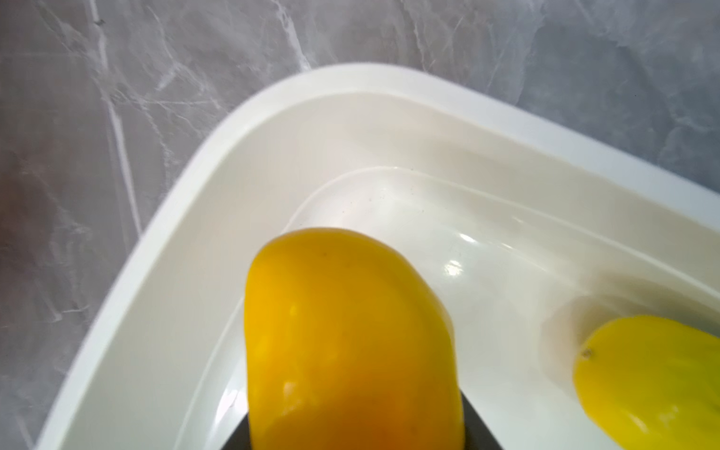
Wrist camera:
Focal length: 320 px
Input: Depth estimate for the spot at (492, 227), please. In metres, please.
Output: about 0.162 m
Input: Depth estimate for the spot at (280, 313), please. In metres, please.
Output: about 0.072 m
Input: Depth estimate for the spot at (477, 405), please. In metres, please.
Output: about 0.168 m
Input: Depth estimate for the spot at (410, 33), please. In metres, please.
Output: about 0.175 m
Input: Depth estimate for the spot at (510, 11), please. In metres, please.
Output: about 0.169 m
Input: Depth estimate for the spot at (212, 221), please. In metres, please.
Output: about 0.120 m
